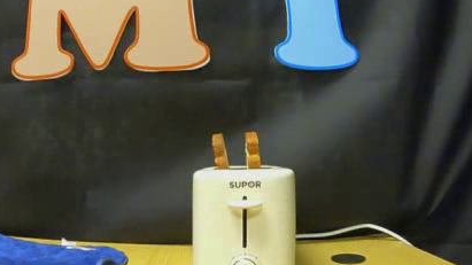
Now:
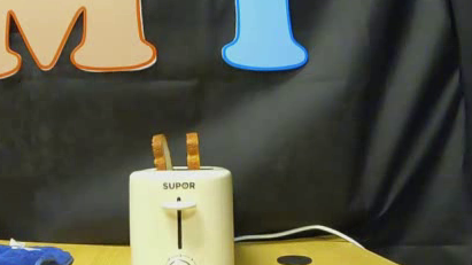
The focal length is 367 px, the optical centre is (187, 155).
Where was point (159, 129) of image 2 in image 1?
[215, 128]
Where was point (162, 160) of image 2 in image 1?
[222, 159]
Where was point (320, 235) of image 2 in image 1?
[372, 234]
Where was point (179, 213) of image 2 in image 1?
[245, 212]
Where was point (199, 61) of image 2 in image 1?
[251, 60]
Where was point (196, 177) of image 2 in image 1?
[262, 176]
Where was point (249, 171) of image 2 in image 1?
[305, 170]
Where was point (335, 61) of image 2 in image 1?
[385, 60]
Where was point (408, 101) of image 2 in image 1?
[455, 100]
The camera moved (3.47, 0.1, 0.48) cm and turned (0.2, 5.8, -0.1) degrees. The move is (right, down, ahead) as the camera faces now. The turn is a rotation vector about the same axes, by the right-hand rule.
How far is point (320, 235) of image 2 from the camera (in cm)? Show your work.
Match in image 1: (372, 234)
Lens distortion: too large to triangulate
Depth ~ 75.0 cm
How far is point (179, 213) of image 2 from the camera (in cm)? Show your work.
Match in image 1: (245, 212)
Lens distortion: too large to triangulate
Depth ~ 45.0 cm
